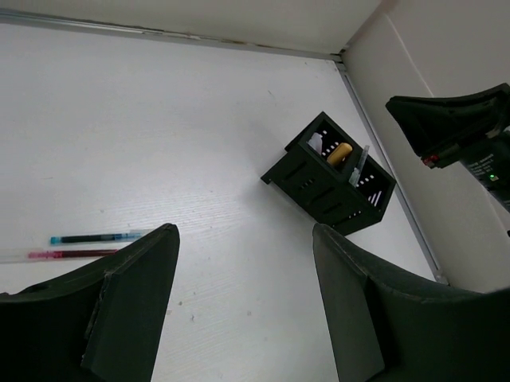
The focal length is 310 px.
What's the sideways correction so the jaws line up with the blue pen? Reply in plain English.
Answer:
Relative to the jaws, the side-to-side position of the blue pen is 193 mm to the left.
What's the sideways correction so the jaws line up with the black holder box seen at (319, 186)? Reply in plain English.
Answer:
Relative to the jaws, the side-to-side position of the black holder box is 111 mm to the right.
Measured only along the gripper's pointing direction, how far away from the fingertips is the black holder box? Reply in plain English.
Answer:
In the pointing direction, the distance still to close between the jaws and the black holder box is 257 mm.
